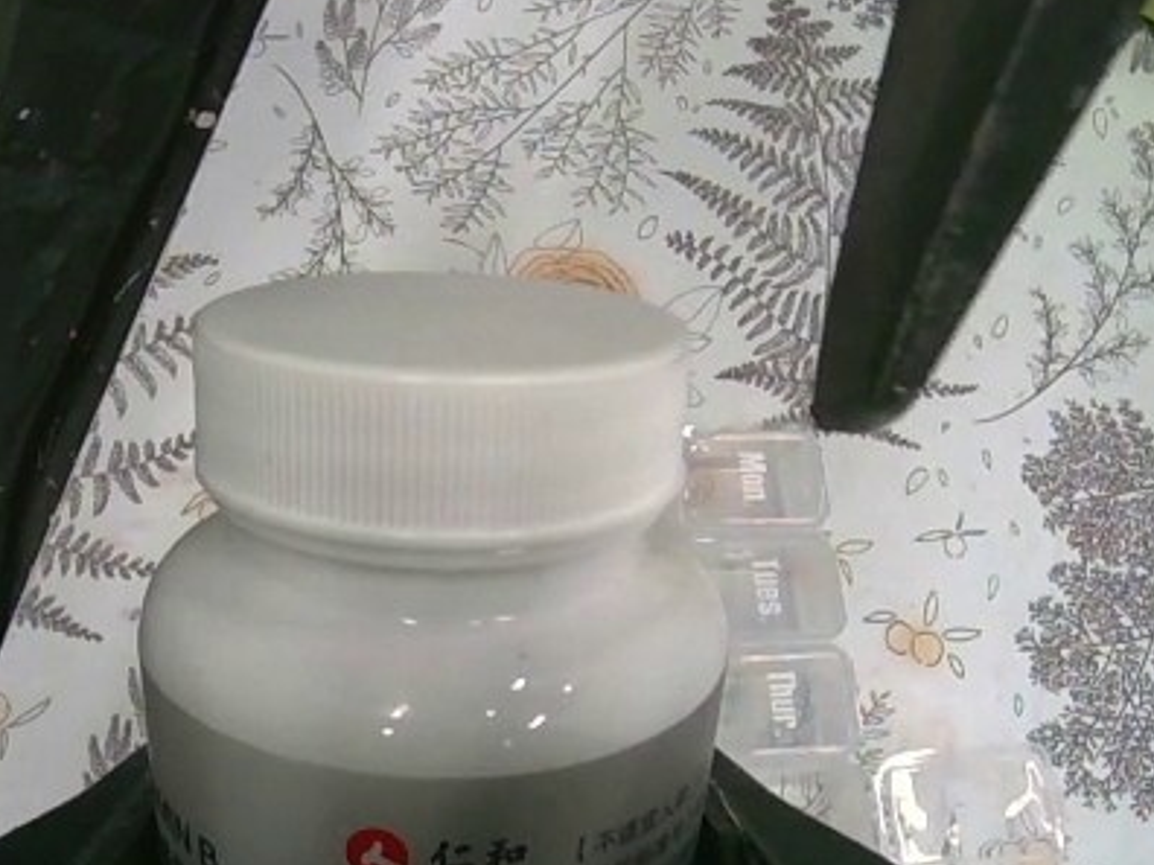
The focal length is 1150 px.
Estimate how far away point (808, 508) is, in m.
0.29
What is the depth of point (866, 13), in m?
0.36
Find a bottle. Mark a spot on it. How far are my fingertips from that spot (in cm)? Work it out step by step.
Where the fingertips would meet: at (430, 733), depth ~ 14.9 cm
Bottle: at (435, 653), depth ~ 7.8 cm
Forward = object depth - fingertip depth = 7.8 - 14.9 = -7.1 cm
Right of the fingertips ~ 0.1 cm
Down from the fingertips ~ -1.5 cm
Straight-line distance = sqrt(forward**2 + right**2 + down**2) = sqrt((-7.1)**2 + 0.1**2 + (-1.5)**2) = 7.3 cm
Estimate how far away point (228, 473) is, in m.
0.08
